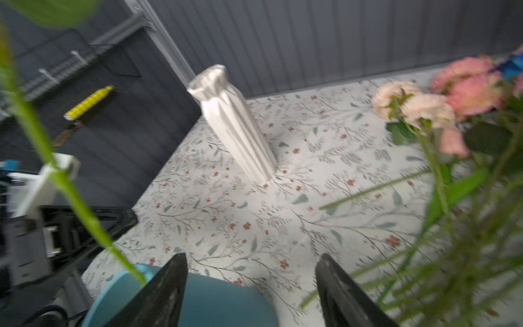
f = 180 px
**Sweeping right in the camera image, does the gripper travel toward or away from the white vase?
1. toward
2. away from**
2. away from

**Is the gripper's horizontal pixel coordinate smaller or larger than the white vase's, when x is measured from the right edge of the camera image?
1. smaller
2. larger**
1. smaller

